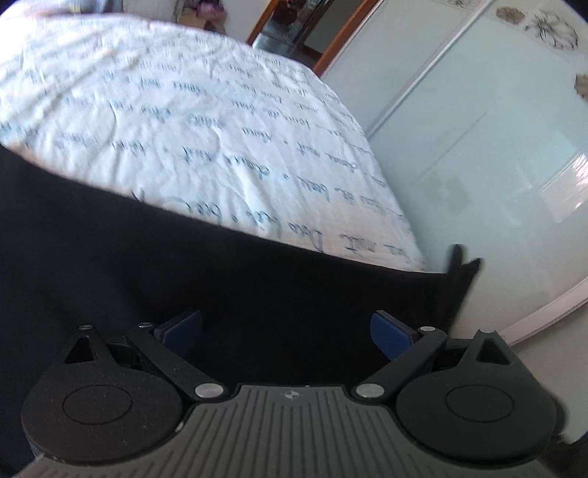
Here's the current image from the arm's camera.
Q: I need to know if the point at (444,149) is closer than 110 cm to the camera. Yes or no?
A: yes
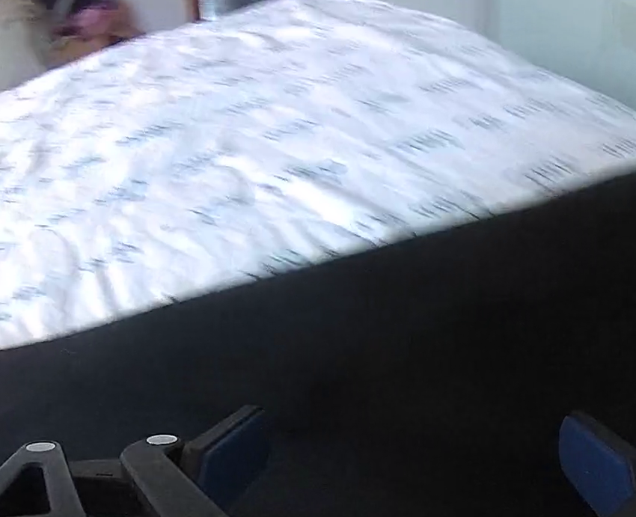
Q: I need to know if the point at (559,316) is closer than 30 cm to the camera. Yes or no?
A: yes
